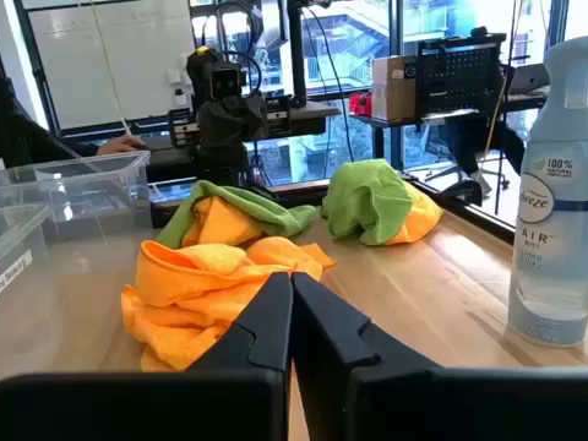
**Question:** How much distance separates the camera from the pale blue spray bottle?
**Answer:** The camera sees the pale blue spray bottle at a depth of 29.2 cm.

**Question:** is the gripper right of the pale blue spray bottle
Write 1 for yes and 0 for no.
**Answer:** 0

